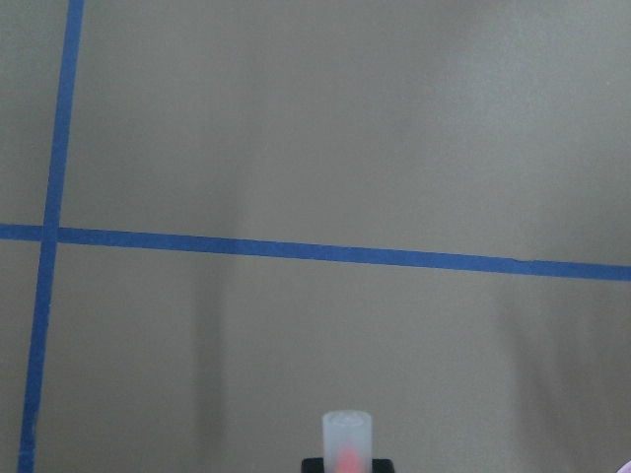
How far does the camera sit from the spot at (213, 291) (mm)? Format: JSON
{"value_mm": 295}
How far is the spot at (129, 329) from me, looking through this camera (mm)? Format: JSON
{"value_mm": 292}
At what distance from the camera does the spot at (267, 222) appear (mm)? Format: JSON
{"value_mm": 299}
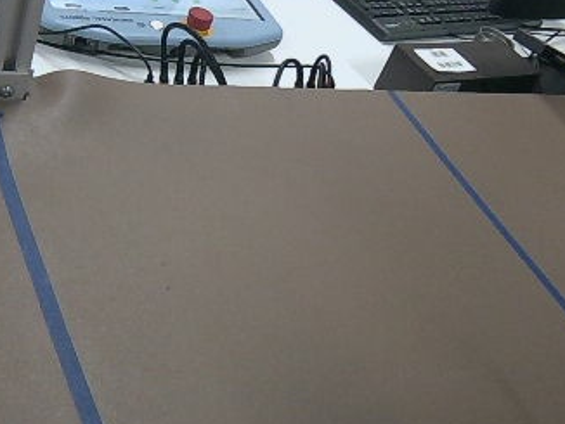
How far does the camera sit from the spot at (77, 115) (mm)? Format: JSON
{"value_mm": 600}
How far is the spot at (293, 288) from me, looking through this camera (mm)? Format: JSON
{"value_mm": 548}
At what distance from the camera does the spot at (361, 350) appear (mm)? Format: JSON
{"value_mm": 528}
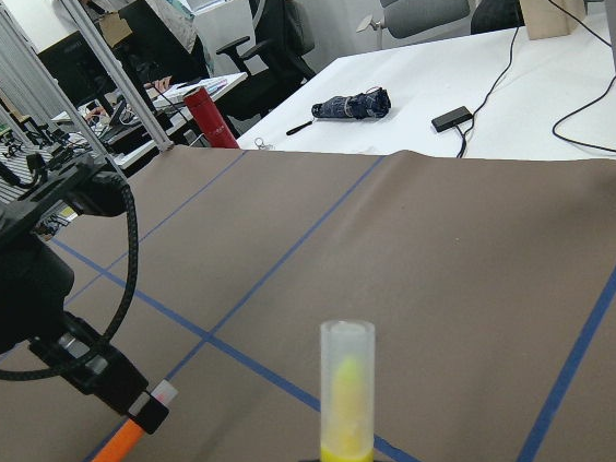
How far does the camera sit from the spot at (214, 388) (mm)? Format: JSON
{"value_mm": 575}
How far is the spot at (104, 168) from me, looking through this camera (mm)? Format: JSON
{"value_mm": 311}
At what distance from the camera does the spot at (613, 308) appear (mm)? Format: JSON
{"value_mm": 431}
